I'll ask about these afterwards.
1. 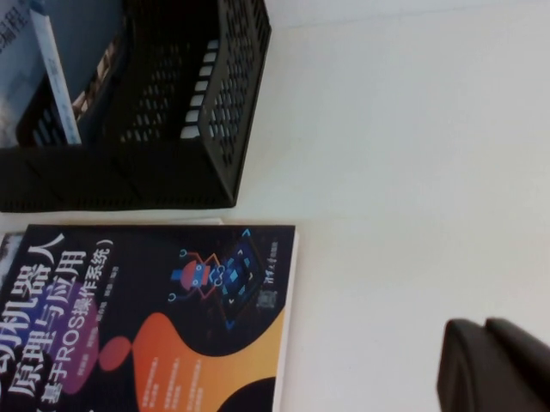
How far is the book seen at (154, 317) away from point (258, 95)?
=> 26.6 cm.
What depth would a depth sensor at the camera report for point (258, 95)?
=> 54.7 cm.
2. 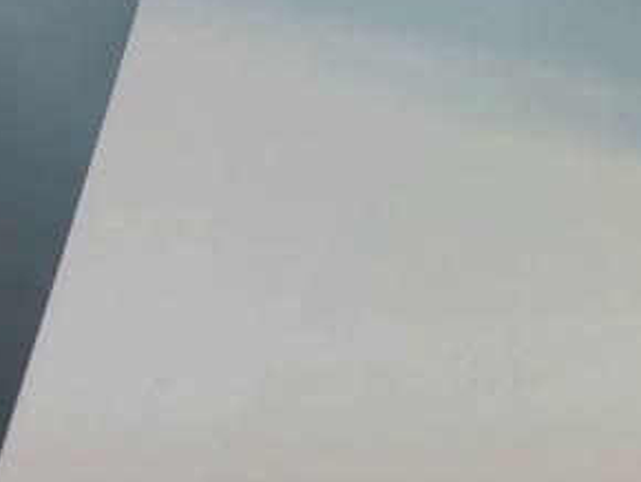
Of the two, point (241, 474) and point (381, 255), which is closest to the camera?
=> Point (241, 474).
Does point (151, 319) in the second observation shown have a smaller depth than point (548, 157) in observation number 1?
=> Yes.
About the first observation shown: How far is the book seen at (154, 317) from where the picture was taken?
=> 39.1 cm.
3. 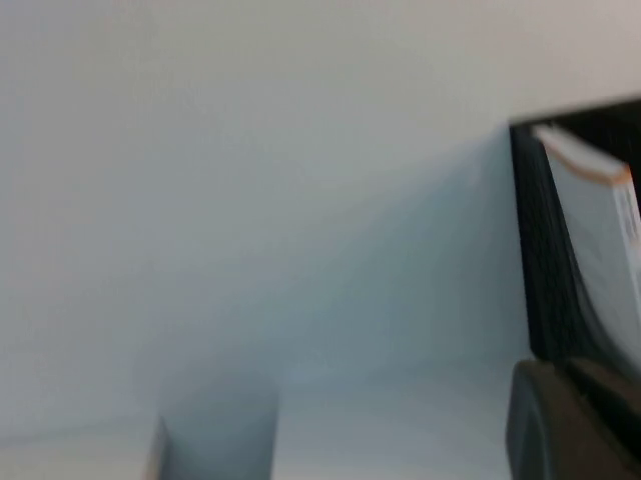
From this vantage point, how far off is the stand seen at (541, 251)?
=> 58.3 cm.
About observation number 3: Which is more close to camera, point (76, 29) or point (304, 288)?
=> Point (76, 29).
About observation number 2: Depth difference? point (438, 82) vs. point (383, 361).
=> 10.0 cm.
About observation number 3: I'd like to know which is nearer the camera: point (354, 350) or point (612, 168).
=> Point (612, 168).
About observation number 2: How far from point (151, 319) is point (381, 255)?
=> 6.5 cm.
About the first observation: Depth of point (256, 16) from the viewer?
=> 55.3 cm.
